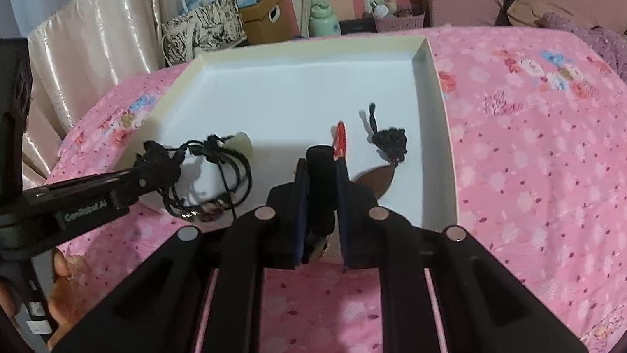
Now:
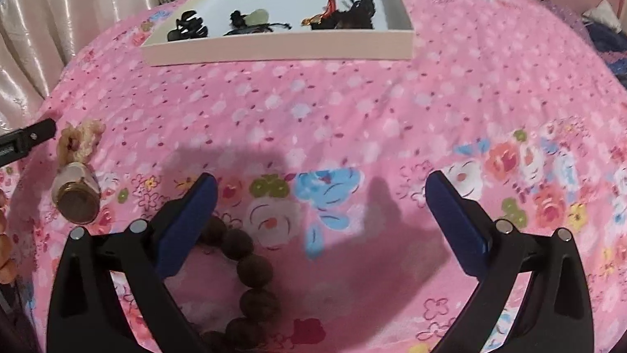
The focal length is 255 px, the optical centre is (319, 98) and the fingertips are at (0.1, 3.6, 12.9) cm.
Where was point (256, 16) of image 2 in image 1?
[236, 142]
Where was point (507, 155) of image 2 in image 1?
out of view
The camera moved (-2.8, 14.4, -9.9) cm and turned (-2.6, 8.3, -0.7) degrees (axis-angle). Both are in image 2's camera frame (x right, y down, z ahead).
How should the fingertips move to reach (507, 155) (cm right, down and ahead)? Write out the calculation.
Match in image 1: out of view, so can't triangulate
Depth by eye ~ 14.6 cm
Right of the camera ~ 13.8 cm
Down from the camera ~ 4.2 cm
Offset = (right, down, depth) - fingertips = (13.8, 4.2, 14.6) - (0.1, 3.6, 12.9) = (13.7, 0.6, 1.7) cm
Is that point where the fingertips would close? no
